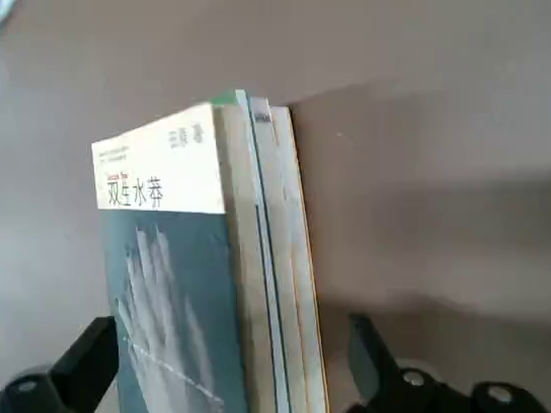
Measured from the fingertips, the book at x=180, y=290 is 6.9 centimetres away.
